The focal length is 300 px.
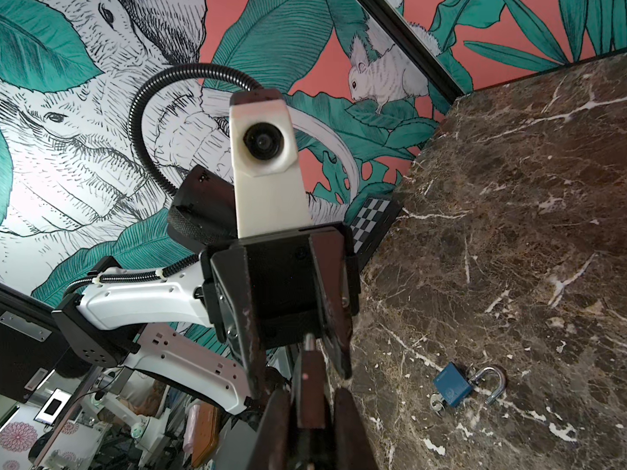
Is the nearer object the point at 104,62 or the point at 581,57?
the point at 581,57

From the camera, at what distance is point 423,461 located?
358mm

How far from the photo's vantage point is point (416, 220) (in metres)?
0.628

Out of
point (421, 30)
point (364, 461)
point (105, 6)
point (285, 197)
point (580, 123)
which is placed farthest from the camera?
point (421, 30)

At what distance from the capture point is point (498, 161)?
52.8cm

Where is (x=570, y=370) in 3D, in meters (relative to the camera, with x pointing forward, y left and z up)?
(0.293, -0.252, -0.124)

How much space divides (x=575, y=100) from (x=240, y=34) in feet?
2.119

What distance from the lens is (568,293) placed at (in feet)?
1.084

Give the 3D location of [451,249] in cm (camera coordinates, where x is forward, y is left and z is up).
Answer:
(50.7, -23.4, -2.3)

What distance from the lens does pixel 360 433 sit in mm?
69

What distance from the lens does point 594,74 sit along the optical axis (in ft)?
1.503

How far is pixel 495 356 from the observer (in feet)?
1.168

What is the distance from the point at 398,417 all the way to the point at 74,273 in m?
0.758

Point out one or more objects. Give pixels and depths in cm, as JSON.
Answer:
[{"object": "dark padlock", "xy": [309, 396], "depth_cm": 8.1}]

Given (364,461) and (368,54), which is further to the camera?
(368,54)

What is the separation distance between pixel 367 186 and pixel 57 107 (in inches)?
28.71

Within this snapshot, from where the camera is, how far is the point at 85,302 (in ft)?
1.142

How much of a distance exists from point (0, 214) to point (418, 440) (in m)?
0.898
